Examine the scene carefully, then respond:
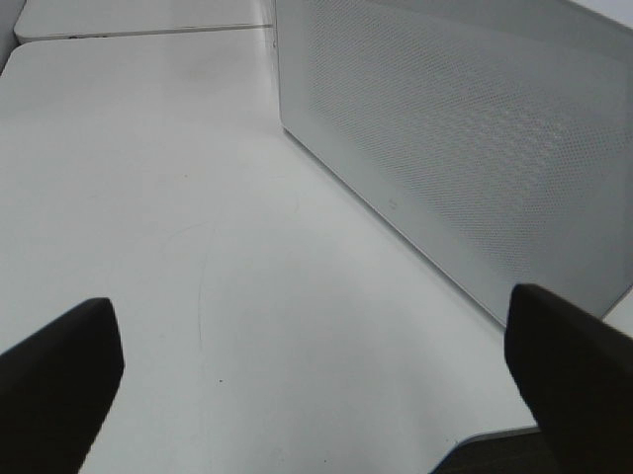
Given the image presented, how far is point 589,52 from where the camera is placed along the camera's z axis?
0.759 ft

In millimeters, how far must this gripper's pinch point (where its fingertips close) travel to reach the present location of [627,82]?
198

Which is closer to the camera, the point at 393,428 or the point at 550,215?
the point at 550,215

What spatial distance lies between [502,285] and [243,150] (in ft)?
0.973

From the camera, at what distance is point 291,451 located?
334 mm

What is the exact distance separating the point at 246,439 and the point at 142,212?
0.235 metres

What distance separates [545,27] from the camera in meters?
0.243

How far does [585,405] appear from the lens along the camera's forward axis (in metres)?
0.092

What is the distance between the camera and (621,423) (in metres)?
0.081

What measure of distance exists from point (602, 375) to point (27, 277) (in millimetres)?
446

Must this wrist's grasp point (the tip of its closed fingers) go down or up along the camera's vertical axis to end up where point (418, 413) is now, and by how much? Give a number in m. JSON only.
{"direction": "down", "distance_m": 0.110}

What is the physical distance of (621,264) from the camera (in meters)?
0.269

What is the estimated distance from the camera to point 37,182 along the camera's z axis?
1.614ft

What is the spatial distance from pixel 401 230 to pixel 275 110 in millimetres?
224

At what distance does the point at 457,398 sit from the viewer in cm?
35.9

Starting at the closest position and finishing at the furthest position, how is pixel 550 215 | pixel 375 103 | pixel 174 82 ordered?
1. pixel 550 215
2. pixel 375 103
3. pixel 174 82

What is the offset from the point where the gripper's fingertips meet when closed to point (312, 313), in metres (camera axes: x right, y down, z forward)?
(-0.002, 0.049, 0.280)

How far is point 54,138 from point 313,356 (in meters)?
0.374

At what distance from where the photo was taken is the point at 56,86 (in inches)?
23.36

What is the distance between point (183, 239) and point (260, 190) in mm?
91

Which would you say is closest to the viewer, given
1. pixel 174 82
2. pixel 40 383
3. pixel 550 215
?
pixel 40 383

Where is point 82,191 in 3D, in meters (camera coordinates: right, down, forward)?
(-0.229, -0.024, 0.485)

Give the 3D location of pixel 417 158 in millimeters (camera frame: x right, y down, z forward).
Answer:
(79, -44, 373)

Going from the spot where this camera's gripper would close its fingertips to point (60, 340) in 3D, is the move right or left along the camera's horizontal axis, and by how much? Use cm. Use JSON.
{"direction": "left", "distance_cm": 4.9}

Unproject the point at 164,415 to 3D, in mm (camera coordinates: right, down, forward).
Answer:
(-106, 142, 348)

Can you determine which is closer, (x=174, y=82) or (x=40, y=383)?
(x=40, y=383)

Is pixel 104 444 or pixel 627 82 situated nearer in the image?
pixel 627 82
